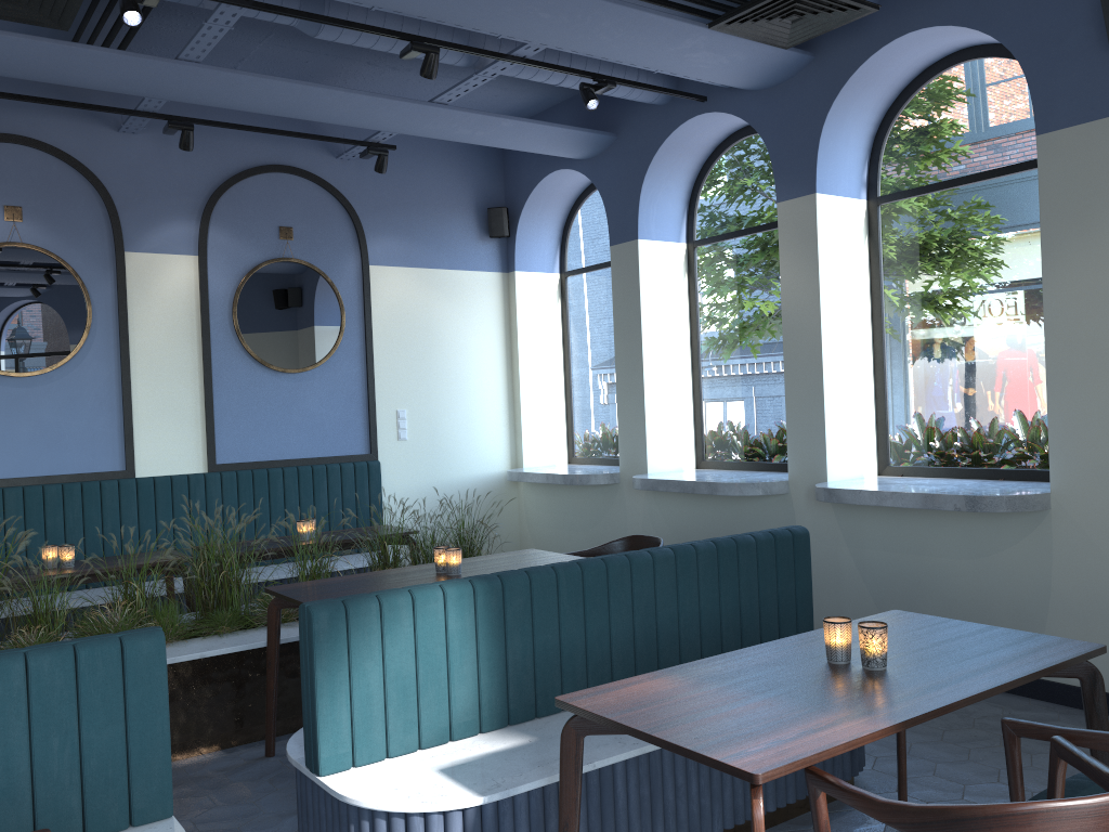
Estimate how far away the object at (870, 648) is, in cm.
260.8
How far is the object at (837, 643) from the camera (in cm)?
268.3
